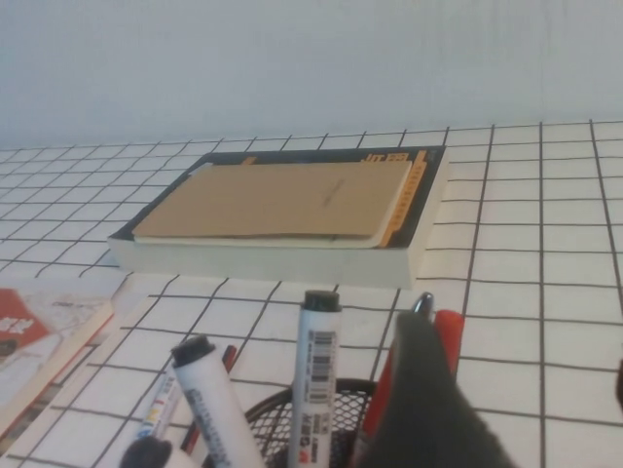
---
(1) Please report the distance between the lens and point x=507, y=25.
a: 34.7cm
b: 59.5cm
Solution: b
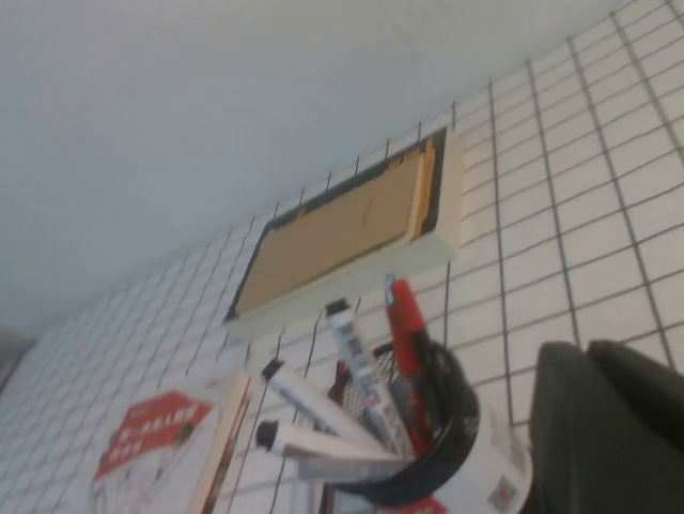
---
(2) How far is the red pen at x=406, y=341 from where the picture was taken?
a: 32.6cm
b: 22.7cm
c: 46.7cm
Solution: a
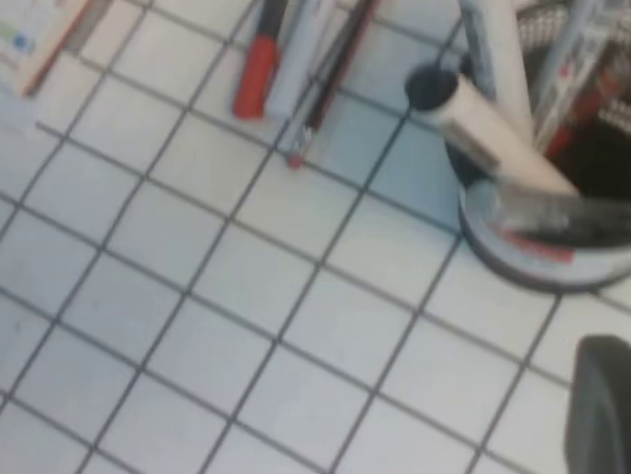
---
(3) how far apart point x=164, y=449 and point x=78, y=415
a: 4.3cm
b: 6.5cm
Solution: a
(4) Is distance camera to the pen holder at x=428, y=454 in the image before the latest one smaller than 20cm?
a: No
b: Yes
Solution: a
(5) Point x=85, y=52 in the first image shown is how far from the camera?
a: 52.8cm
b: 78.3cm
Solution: b
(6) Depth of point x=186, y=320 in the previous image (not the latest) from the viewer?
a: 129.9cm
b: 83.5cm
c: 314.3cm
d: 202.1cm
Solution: b
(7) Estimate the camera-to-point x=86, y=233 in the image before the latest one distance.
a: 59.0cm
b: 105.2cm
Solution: b
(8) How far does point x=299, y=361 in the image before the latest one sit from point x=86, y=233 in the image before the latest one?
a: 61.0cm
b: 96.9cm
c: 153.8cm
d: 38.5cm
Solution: a
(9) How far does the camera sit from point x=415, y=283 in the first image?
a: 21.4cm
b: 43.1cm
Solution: b
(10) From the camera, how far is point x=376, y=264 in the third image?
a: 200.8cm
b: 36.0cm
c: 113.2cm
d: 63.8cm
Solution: b
